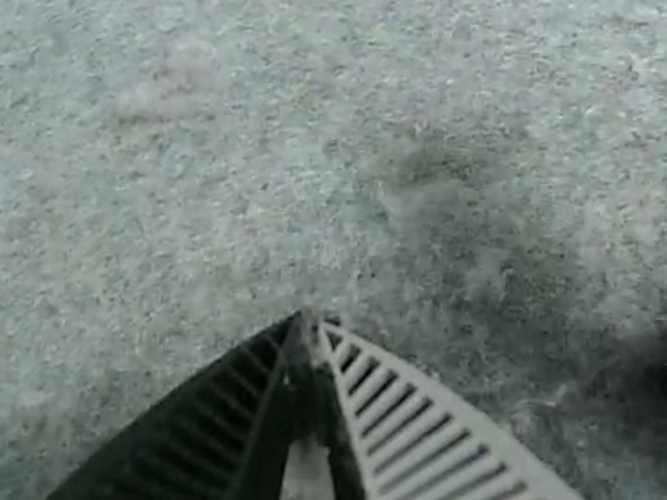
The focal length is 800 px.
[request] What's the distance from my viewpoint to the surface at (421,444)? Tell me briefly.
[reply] 0.101 meters or so.
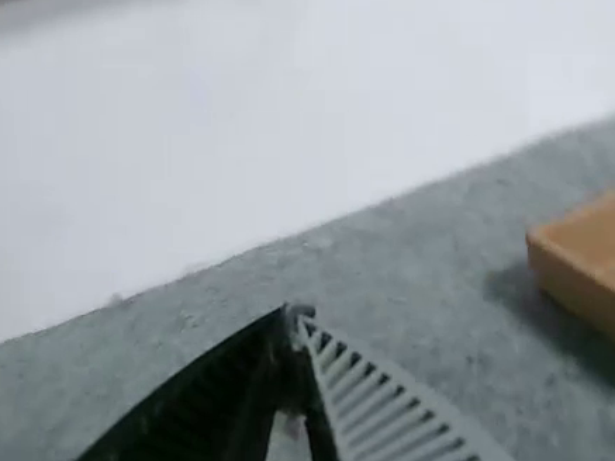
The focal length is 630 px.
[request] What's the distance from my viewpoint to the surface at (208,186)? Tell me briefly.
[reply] 0.490 meters or so.
